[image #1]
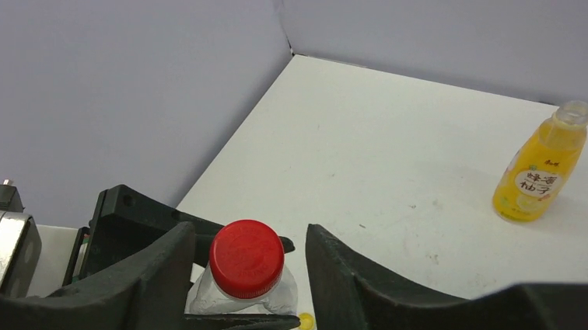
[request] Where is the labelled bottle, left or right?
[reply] right
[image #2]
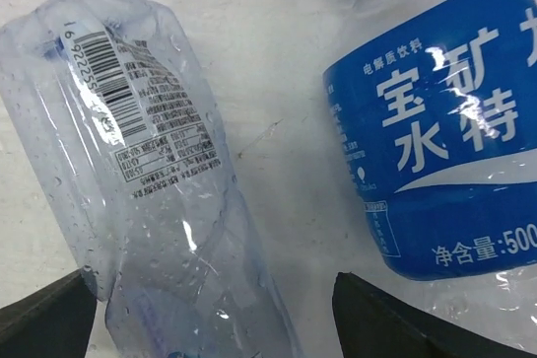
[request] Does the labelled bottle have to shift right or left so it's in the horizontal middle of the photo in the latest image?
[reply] right
